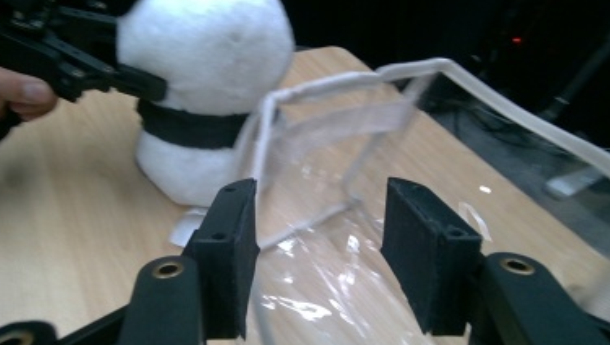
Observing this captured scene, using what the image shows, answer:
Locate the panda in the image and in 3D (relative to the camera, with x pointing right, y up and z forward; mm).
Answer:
(200,59), at (-81, 87, 272)

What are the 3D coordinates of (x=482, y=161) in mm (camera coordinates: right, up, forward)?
(255, 15, 517)

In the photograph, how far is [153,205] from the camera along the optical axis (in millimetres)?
361

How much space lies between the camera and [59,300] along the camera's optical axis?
0.28 m

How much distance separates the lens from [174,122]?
1.010ft

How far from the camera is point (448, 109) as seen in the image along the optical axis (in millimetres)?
1800

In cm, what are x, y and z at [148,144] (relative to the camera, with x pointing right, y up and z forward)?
(-14.5, 2.6, 32.1)

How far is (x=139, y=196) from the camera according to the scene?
36.6 cm

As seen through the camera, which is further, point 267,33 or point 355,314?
point 355,314

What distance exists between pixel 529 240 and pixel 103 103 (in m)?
0.56

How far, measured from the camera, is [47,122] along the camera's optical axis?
41.1 cm

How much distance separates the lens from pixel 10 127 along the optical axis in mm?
292

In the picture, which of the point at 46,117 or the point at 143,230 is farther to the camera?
the point at 46,117

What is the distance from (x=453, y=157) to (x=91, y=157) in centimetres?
46.8

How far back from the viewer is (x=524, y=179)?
1564mm

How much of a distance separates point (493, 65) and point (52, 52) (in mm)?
1973

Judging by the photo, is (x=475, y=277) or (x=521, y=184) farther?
(x=521, y=184)

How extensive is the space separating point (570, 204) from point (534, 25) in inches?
34.72
